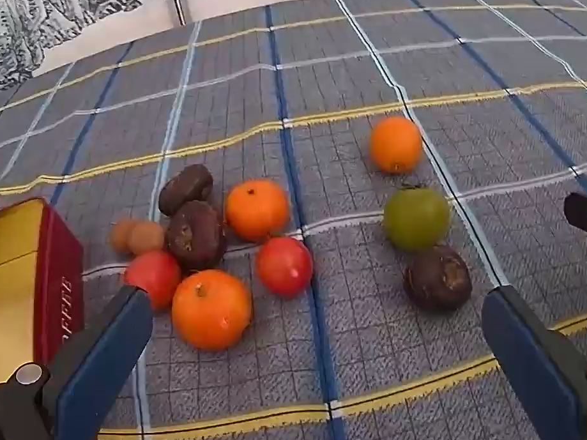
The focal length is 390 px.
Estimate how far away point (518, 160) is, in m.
0.27
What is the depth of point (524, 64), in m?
0.37
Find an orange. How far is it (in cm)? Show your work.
Position in the image: (396, 143)
Edge pixels: (395, 115), (395, 174)
Size in the image = 174 - 115 = 59 px
True size ≈ 3.9 cm
Depth = focal length * true size / size in the image = 390 * 3.9 / 59 = 25.8 cm
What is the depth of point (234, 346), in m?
0.19
